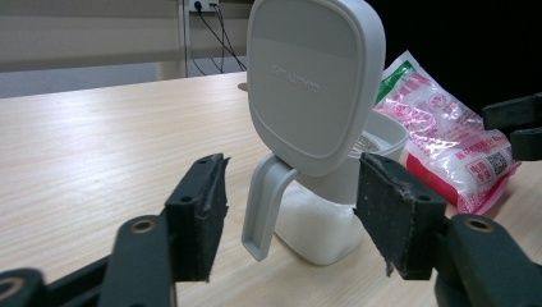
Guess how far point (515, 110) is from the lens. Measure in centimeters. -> ~25.9 cm
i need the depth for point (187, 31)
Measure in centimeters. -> ~146.3 cm
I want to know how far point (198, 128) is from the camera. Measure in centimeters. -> ~36.2 cm
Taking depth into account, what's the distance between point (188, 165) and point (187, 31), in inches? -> ~54.7 in
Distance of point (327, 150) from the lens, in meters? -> ~0.129 m
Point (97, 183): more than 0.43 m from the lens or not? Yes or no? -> No
